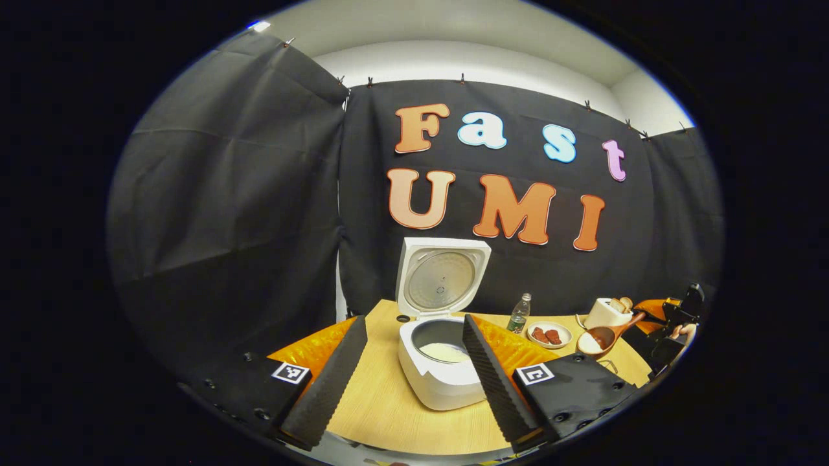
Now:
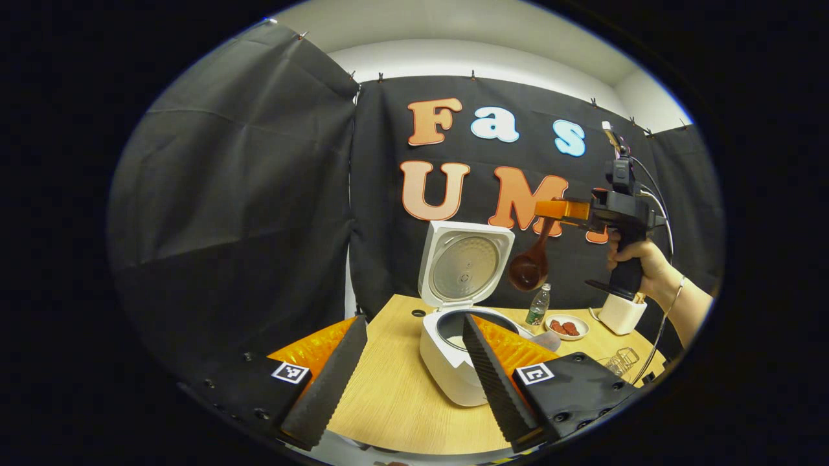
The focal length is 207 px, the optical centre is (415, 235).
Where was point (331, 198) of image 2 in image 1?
[319, 206]
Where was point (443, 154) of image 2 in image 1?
[430, 161]
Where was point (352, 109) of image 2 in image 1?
[341, 115]
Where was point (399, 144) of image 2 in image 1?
[386, 151]
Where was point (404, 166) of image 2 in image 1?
[391, 173]
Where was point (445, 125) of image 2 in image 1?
[432, 132]
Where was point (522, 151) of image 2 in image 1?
[510, 158]
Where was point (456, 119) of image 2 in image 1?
[443, 125]
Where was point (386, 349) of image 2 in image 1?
[369, 353]
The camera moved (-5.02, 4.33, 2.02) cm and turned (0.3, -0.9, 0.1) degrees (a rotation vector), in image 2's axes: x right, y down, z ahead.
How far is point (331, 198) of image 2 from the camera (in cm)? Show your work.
Match in image 1: (319, 206)
Lens distortion: too large to triangulate
Estimated depth: about 87.2 cm
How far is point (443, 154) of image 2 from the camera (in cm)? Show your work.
Match in image 1: (430, 161)
Lens distortion: too large to triangulate
Estimated depth: about 86.9 cm
